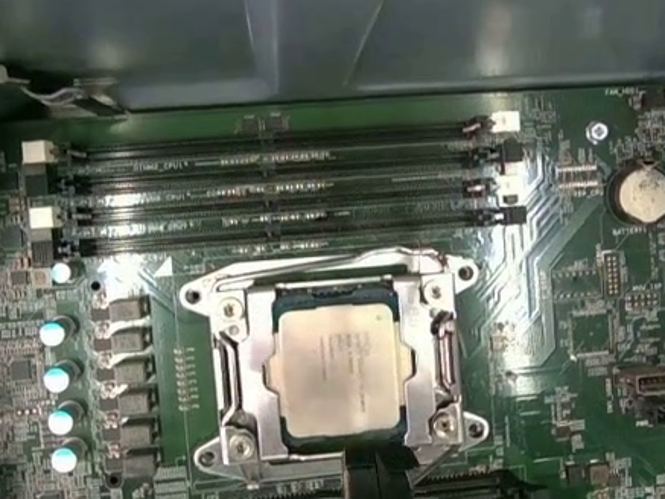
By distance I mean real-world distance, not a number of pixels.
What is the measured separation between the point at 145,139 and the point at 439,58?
9.9 cm

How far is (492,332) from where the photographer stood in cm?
21.4

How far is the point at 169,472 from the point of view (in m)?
0.206

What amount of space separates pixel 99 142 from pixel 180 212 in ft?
0.115

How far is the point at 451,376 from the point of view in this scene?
207 mm

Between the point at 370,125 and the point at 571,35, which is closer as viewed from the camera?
the point at 571,35

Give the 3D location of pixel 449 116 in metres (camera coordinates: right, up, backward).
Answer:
(0.040, 0.046, -0.207)

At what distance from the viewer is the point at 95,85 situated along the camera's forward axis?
0.600 feet

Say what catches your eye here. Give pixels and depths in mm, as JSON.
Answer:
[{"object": "case wall", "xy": [312, 5], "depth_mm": 125}, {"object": "cpu cover", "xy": [432, 358], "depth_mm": 206}]

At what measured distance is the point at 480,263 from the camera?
0.697ft

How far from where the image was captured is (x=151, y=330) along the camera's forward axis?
20.4 centimetres

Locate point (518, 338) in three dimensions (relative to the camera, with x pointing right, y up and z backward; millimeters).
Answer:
(66, -32, -215)

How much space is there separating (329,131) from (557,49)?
7.6 centimetres

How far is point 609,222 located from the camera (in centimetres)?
21.6

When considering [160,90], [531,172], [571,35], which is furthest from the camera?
[531,172]

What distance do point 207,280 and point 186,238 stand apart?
16mm

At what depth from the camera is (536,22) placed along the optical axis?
14.5 cm

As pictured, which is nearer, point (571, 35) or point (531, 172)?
point (571, 35)
